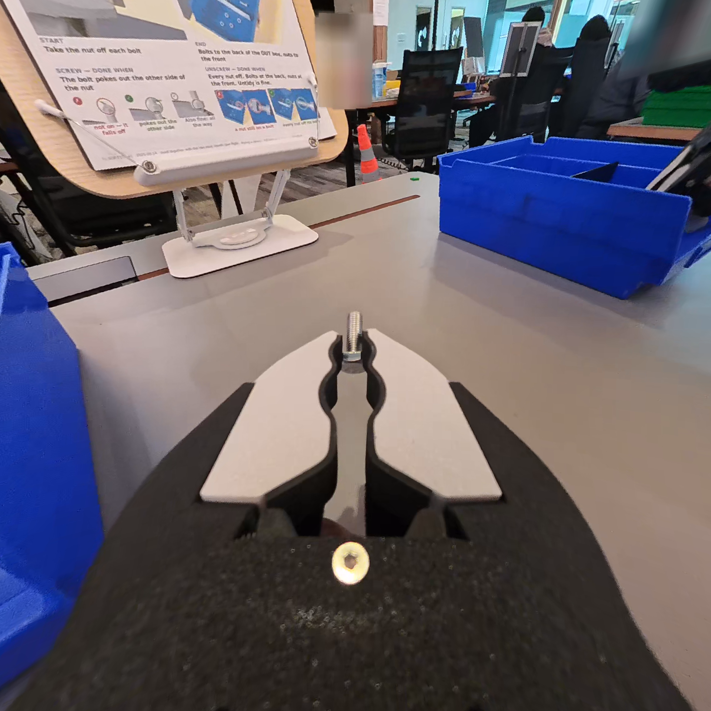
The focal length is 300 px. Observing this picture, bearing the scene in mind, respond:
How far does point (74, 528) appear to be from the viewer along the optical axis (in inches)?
5.65

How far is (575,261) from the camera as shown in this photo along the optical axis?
33.0 centimetres

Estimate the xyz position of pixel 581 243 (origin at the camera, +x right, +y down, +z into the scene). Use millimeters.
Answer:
(239, -119, 316)

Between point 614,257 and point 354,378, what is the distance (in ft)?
0.945

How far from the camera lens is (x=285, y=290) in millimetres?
369

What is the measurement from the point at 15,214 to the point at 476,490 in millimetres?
3006

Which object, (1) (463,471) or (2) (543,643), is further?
(1) (463,471)

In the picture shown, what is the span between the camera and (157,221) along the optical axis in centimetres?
156.9

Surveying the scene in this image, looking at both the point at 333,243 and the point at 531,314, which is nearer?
the point at 531,314

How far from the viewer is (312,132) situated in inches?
15.41

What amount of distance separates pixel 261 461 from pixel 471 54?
14.881 feet

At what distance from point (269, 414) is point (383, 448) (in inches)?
1.30

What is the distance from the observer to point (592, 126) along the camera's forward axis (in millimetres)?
1591

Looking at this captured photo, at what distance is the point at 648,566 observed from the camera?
14.7cm

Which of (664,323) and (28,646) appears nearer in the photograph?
(28,646)

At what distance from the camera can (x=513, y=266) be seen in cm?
37.7

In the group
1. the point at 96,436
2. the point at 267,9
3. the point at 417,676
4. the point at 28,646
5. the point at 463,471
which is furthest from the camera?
the point at 267,9

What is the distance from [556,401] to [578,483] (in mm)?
63

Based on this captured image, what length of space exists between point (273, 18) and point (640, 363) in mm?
539

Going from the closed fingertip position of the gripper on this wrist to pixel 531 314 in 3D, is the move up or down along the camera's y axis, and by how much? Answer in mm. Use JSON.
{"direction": "up", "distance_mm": 33}

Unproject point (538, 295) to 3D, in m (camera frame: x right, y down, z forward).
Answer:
(0.201, -0.066, 0.328)

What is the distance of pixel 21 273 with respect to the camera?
0.241 meters

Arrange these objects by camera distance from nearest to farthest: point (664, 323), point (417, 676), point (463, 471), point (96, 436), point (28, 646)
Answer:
1. point (417, 676)
2. point (463, 471)
3. point (28, 646)
4. point (96, 436)
5. point (664, 323)

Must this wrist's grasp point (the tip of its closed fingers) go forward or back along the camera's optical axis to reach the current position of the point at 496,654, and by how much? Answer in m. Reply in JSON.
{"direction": "back", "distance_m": 0.103}

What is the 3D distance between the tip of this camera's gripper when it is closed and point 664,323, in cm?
32.2

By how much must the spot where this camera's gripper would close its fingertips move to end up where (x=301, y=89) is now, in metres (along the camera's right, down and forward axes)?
(-0.068, -0.330, 0.237)

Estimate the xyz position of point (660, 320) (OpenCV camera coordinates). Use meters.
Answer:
(0.290, -0.033, 0.284)
